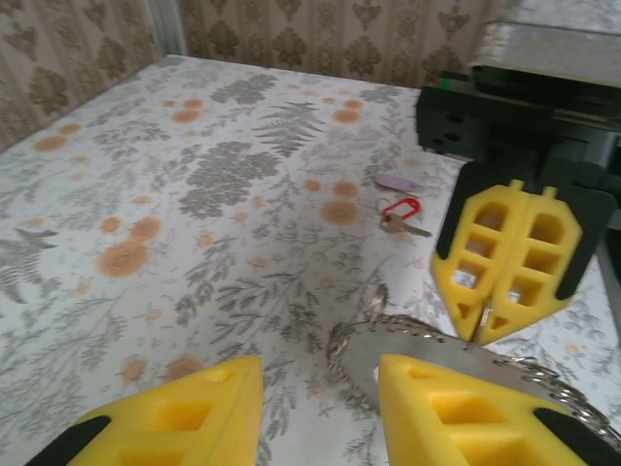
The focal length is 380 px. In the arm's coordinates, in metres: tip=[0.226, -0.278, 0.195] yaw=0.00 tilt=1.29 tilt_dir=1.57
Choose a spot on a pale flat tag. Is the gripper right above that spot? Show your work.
Pale flat tag: at (397, 183)
Where the gripper would land: below the picture
Gap right in the picture ≈ 0.091 m
Gap up in the picture ≈ 0.317 m
Picture right, in the arm's axes = (cos(yaw), sin(yaw)) = (cos(0.00), sin(0.00)) = (1.000, 0.000)
Picture up, in the arm's axes = (-sin(yaw), cos(yaw)) = (0.000, 1.000)
Move = gap right × picture right + gap up × picture up = 0.091 × (1.000, 0.000) + 0.317 × (0.000, 1.000) = (0.091, 0.317) m
Goal = tip + move = (0.226, -0.278) + (0.091, 0.317) = (0.317, 0.039) m
Distance to move = √(0.091² + 0.317²) = 0.330 m
Lined up (within 0.02 m)? 0.330 ≥ 0.02, so no
